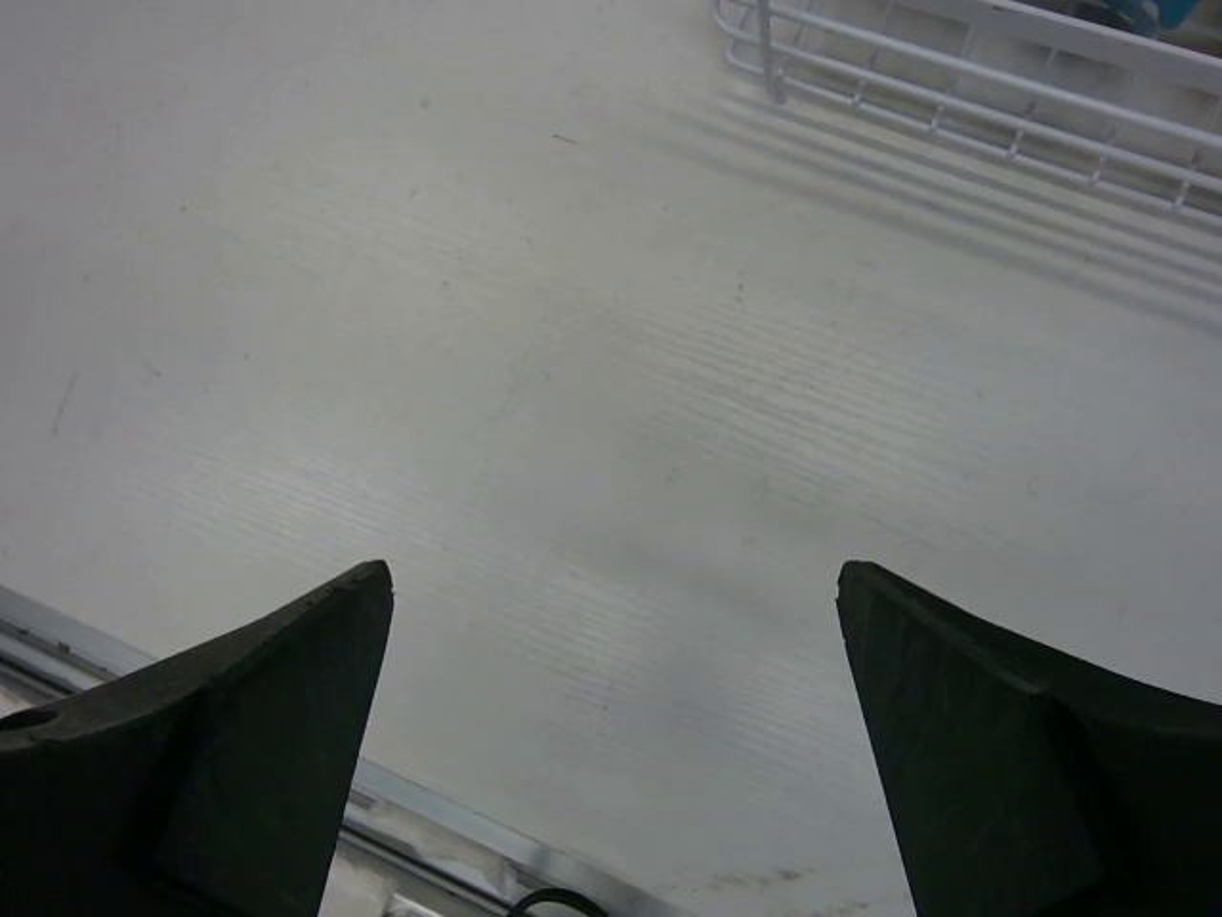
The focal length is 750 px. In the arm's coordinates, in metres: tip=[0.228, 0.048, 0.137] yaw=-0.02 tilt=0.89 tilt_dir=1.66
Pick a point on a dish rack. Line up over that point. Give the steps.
Dish rack: pixel (1062, 96)
Spot straight below the gripper: (662, 539)
Gap right in the image ≈ 0.137 m
Gap up in the image ≈ 0.148 m
Image right, in the arm's axes = (cos(yaw), sin(yaw)) = (cos(-0.02), sin(-0.02)) = (1.000, -0.020)
Image up, in the arm's axes = (-sin(yaw), cos(yaw)) = (0.020, 1.000)
Move = gap right × image right + gap up × image up = 0.137 × (1.000, -0.020) + 0.148 × (0.020, 1.000) = (0.140, 0.145) m
Goal = tip + move = (0.228, 0.048) + (0.140, 0.145) = (0.368, 0.193) m
Length of the move = √(0.140² + 0.145²) = 0.202 m
Lined up before the move (within 0.02 m)? 0.202 ≥ 0.02, so no
